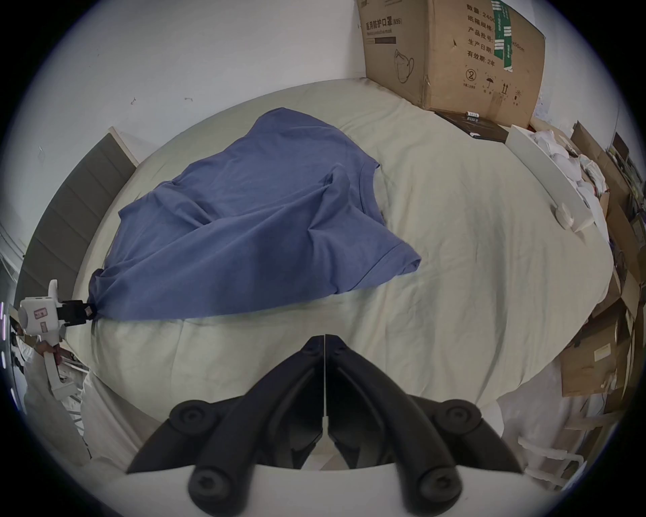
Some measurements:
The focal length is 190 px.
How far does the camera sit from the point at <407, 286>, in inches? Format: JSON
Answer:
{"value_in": 6.4}
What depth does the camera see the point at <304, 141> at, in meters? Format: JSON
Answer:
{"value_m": 0.292}
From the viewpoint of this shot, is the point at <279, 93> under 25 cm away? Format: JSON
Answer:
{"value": false}
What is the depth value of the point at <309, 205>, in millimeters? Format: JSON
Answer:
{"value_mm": 191}
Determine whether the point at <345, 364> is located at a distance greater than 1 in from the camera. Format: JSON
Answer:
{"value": true}
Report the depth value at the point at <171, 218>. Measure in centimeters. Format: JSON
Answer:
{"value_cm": 25.1}
